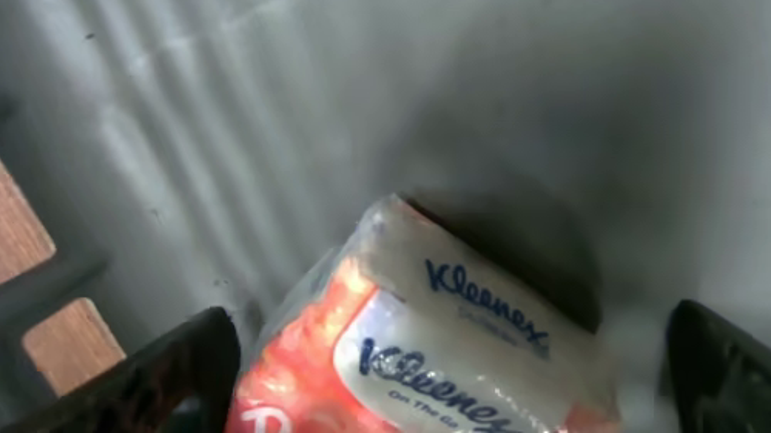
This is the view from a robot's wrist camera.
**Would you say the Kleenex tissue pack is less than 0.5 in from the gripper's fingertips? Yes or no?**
No

